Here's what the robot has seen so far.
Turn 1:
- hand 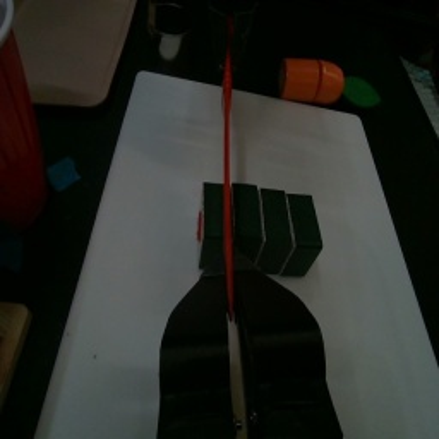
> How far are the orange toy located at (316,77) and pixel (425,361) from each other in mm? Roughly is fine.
Somewhere around 239 millimeters.
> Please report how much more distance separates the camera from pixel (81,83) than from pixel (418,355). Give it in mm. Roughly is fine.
Close to 75 millimeters.
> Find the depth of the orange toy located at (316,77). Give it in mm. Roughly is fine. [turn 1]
I'd say 310 millimeters.
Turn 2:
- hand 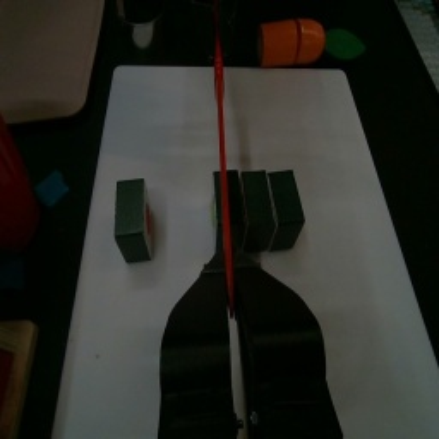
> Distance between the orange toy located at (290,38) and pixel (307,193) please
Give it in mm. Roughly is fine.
approx 143 millimeters
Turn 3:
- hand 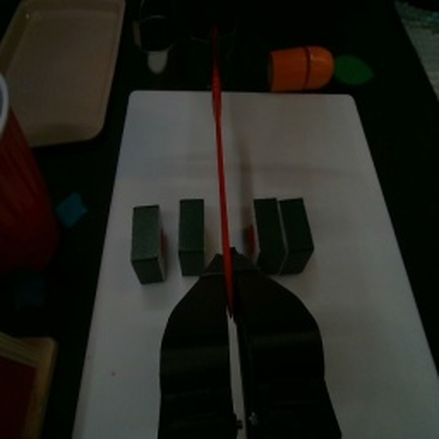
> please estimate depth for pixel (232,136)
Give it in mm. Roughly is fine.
Pixel (232,136) sits about 295 millimeters away.
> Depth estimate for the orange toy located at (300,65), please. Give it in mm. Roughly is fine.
I'd estimate 308 millimeters.
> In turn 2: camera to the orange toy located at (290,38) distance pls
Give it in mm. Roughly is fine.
Roughly 296 millimeters from the viewpoint.
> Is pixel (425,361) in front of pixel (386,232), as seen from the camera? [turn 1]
Yes
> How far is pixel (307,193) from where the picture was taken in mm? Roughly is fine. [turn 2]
Roughly 250 millimeters from the viewpoint.
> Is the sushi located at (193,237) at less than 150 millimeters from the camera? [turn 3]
No
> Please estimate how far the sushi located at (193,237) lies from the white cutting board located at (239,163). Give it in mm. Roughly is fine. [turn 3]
It comes to 105 millimeters.
